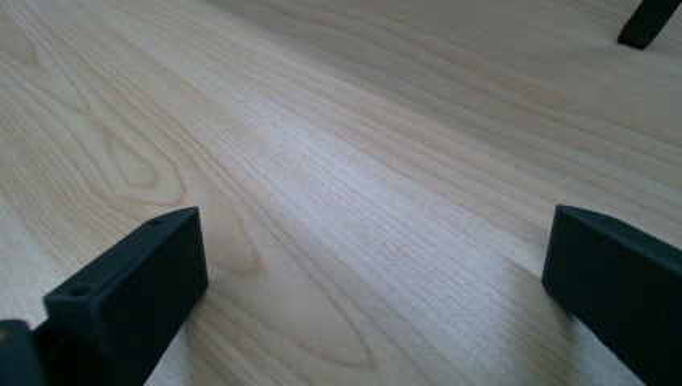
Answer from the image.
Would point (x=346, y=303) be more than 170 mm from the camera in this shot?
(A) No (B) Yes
(A)
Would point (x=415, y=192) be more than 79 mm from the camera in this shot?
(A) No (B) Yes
(B)
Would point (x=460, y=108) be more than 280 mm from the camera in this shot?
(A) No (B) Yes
(A)
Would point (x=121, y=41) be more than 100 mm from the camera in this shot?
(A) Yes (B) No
(A)
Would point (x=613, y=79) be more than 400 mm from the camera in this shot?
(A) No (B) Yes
(A)
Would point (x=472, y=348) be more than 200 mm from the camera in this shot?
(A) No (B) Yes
(A)
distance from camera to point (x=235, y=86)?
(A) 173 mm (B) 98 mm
(A)
